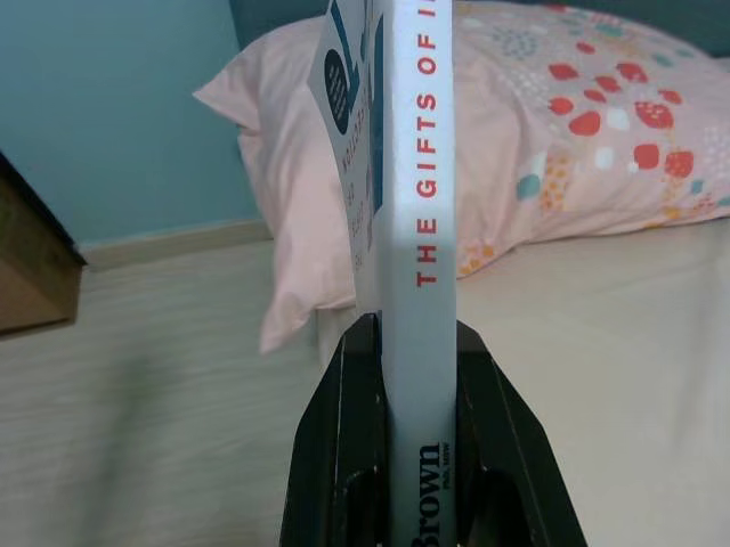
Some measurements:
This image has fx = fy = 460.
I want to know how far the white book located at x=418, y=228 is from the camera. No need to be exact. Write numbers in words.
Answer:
seven centimetres
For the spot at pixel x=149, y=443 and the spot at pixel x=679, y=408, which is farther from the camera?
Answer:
the spot at pixel x=149, y=443
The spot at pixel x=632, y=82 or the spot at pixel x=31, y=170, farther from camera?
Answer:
the spot at pixel x=31, y=170
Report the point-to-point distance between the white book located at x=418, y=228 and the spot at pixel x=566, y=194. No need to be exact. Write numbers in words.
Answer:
forty centimetres
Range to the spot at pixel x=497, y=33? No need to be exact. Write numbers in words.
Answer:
fifty-one centimetres
